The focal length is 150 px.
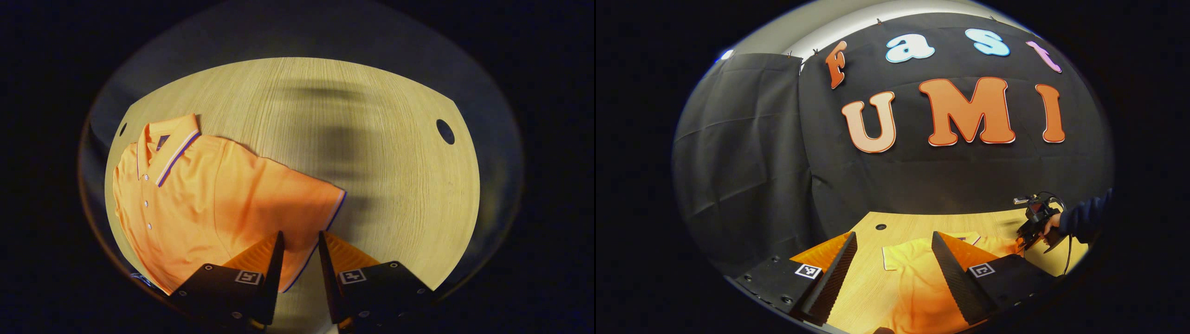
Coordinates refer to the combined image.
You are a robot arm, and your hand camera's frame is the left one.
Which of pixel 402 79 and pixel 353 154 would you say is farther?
pixel 402 79

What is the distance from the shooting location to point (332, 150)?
0.158 m

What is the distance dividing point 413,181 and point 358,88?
17.2 centimetres

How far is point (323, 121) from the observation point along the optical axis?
16.7 cm

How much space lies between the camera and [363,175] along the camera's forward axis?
15.0cm

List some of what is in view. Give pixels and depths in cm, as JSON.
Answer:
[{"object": "sleeve hem", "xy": [333, 210], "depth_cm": 14.1}, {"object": "wooden table", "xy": [381, 152], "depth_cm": 15.6}, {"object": "orange shirt", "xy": [204, 199], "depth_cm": 14.1}]

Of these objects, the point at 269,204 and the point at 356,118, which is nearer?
the point at 269,204

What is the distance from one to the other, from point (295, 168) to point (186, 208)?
14.2 centimetres

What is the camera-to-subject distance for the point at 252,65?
0.682 feet

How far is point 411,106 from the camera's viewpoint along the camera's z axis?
178 mm

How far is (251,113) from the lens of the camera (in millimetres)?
172

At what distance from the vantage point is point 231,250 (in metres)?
0.129

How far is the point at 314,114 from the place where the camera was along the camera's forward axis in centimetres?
16.9

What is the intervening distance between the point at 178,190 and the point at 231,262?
0.424 feet

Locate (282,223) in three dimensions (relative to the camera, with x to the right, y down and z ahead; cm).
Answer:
(-1.5, 5.9, 14.0)

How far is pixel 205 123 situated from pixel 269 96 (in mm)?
101

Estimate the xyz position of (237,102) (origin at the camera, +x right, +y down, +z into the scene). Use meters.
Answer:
(-0.086, -0.110, 0.179)
